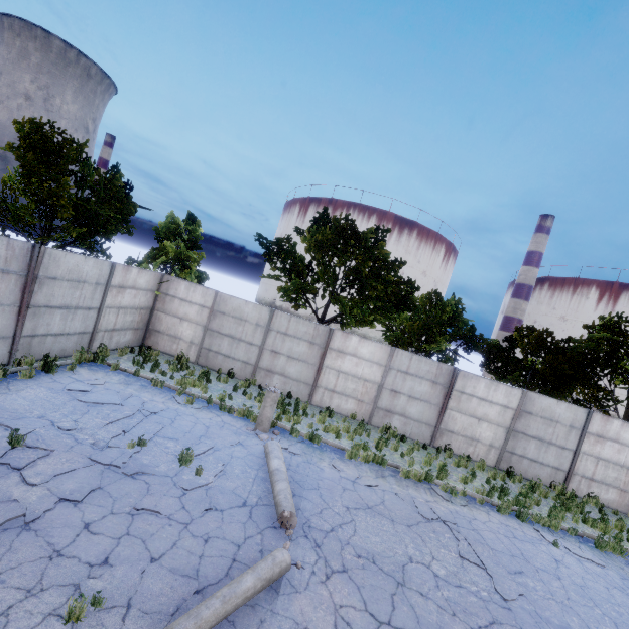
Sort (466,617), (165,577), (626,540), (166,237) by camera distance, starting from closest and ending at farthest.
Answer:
(165,577), (466,617), (626,540), (166,237)

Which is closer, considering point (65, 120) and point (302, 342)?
point (302, 342)

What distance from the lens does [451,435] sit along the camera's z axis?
14375mm

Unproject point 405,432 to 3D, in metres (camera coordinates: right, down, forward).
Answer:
(3.94, 5.13, 13.91)

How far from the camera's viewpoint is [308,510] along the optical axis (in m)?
7.35

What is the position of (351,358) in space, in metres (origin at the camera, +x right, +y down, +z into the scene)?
(1.70, 2.04, 14.87)

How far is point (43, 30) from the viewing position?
70273mm

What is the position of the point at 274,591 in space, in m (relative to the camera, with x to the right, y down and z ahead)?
(-0.63, 4.39, 5.10)

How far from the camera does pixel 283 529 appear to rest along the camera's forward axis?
651 cm

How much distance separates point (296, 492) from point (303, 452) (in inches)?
87.8

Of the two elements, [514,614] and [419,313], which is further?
[419,313]

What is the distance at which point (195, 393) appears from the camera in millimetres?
11676

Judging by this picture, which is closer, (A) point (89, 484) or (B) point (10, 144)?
(A) point (89, 484)

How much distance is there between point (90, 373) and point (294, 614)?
31.8 feet

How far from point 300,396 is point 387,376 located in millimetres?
4119

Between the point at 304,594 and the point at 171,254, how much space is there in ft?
51.1

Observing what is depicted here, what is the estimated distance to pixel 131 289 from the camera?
1391 cm

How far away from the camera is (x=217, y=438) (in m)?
9.21

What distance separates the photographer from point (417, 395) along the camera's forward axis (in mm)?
14573

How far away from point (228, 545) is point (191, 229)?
15.2 meters

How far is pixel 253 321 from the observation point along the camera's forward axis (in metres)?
15.2

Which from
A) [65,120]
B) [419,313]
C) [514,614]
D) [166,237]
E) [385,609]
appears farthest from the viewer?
[65,120]

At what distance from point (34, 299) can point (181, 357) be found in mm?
6360
